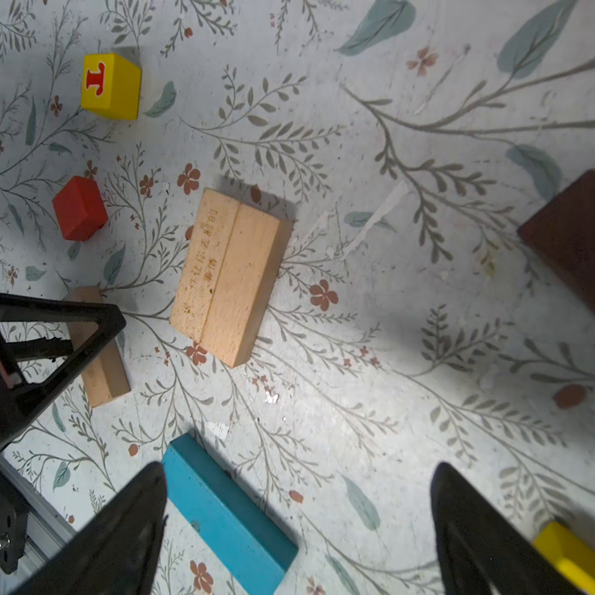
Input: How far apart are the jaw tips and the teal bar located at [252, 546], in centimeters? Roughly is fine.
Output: 11
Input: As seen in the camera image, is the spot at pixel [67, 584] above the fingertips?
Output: no
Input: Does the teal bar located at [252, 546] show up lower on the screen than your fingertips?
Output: yes
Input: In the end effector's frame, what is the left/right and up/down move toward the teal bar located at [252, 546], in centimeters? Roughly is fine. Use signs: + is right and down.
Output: (-2, 10)
